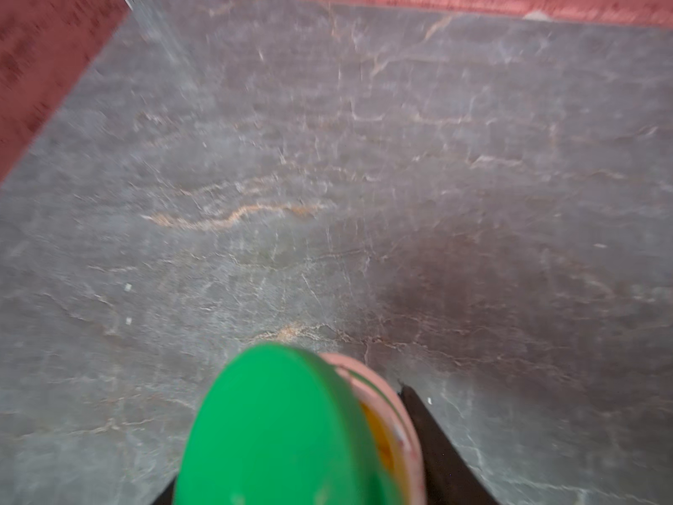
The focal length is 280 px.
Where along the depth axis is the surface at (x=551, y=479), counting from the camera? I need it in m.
0.179 m
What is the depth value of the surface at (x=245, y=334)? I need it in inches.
8.8 in
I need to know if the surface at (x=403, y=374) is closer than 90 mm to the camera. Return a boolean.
false
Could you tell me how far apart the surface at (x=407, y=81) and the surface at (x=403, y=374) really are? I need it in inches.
9.9 in
